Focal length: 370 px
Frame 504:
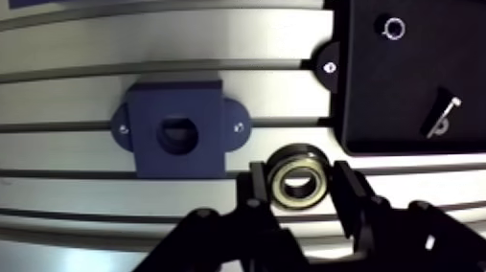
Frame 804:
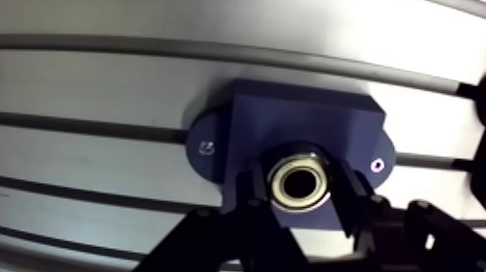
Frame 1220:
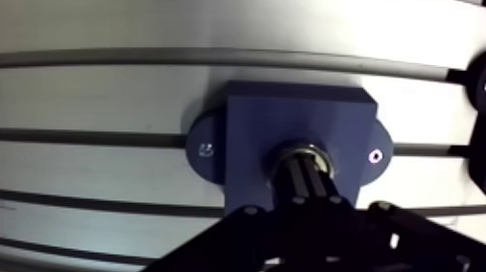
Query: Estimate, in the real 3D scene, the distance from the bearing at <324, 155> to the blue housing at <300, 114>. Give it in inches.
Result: 0.9 inches
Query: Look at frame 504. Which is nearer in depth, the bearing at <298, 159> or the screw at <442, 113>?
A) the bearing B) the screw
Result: A) the bearing
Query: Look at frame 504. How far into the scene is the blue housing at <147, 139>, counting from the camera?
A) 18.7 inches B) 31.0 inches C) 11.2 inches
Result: C) 11.2 inches
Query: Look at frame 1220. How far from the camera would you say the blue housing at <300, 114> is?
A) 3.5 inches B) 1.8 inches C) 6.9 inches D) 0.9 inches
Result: C) 6.9 inches
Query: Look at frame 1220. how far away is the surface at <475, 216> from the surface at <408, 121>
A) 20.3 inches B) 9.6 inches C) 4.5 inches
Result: C) 4.5 inches
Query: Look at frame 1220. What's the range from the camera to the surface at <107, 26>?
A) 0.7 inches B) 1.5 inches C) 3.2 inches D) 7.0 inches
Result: D) 7.0 inches
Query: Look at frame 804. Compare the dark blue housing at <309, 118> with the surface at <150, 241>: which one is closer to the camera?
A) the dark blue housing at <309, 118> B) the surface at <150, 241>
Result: A) the dark blue housing at <309, 118>
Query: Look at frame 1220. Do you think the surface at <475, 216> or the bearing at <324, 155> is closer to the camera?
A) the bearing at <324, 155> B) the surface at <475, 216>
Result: A) the bearing at <324, 155>
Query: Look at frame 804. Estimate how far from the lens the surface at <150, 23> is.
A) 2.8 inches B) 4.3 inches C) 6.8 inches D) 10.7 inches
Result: C) 6.8 inches
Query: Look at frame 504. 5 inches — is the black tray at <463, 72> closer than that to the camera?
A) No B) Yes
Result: A) No
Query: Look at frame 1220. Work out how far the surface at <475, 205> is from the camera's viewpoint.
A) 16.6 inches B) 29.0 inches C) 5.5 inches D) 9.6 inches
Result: D) 9.6 inches
